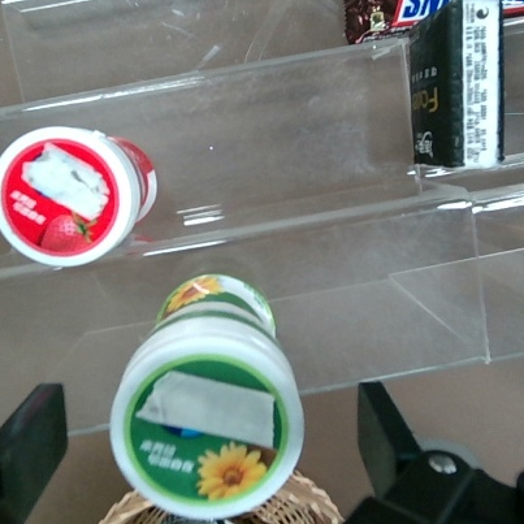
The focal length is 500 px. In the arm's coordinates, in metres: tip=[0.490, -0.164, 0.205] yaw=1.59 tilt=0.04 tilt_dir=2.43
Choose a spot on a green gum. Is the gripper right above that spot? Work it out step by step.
Green gum: at (206, 431)
Spot straight below the gripper: (213, 388)
Offset right in the image ≈ -0.001 m
Offset up in the image ≈ -0.004 m
Image right, in the arm's axes = (cos(yaw), sin(yaw)) = (cos(1.59), sin(1.59)) = (-0.019, 1.000)
Image up, in the arm's axes = (-sin(yaw), cos(yaw)) = (-1.000, -0.019)
Move = offset right * image right + offset up * image up = -0.001 * (-0.019, 1.000) + (-0.004) * (-1.000, -0.019) = (0.004, -0.001) m
Goal = tip + move = (0.490, -0.164) + (0.004, -0.001) = (0.494, -0.165) m
Distance to move = sqrt(0.004^2 + (-0.001)^2) = 0.004 m
Lined up (within 0.02 m)? 0.004 < 0.02, so yes
